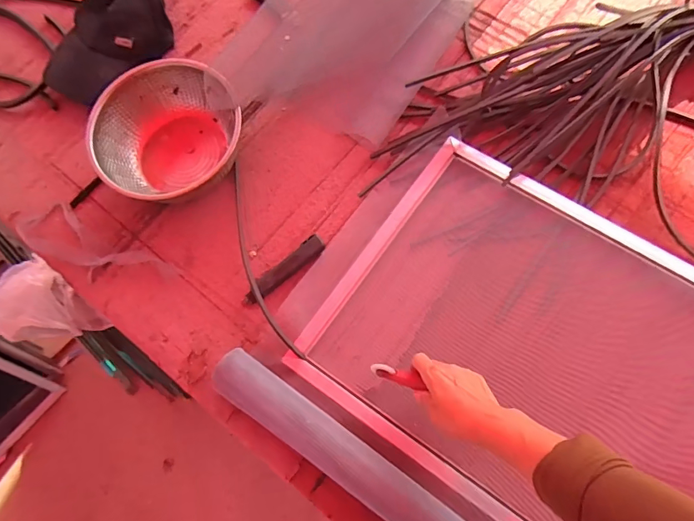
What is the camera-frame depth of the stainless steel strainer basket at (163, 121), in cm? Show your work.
Edge pixels: (85, 132), (241, 132)
Real size across the view ≈ 27.3 cm
Size in pixels = 241 - 85 = 156 px
Focal length ≈ 420 px
Distance from the camera = focal length × real size / size in pixels = 420 × 27.3 / 156 = 73.5 cm
